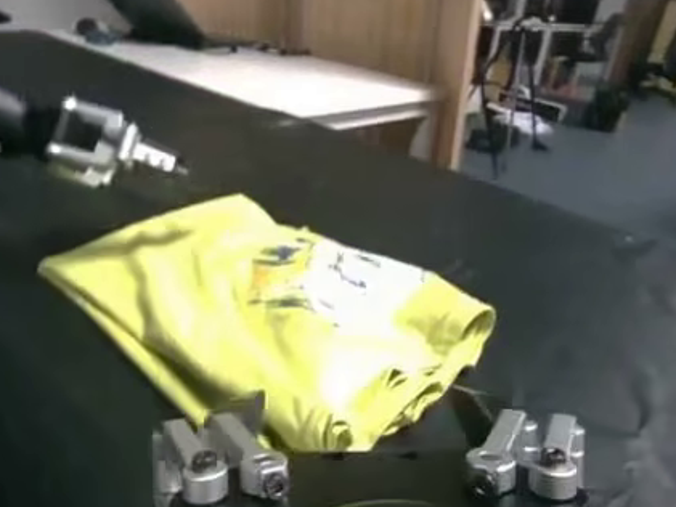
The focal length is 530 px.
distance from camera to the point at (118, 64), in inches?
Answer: 51.6 inches
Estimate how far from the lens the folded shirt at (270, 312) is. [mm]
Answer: 347 millimetres
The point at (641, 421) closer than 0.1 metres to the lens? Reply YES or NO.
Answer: NO
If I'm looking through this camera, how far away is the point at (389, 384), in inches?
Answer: 12.0 inches
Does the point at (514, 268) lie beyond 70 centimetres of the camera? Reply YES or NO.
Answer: NO
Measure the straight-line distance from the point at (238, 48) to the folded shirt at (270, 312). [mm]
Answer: 1609 millimetres
